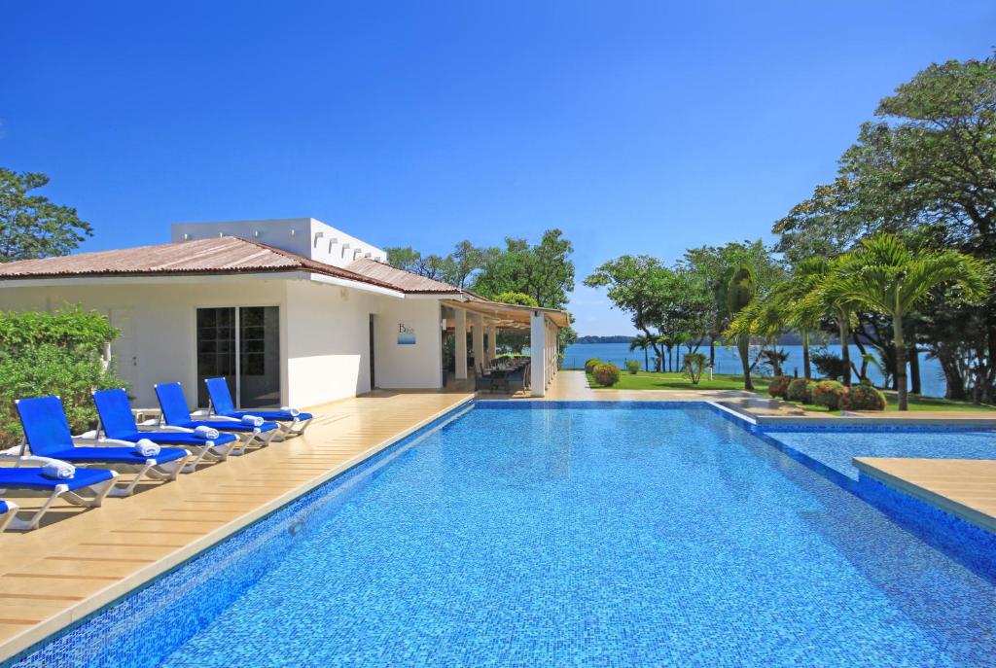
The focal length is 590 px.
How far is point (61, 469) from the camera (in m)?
4.879
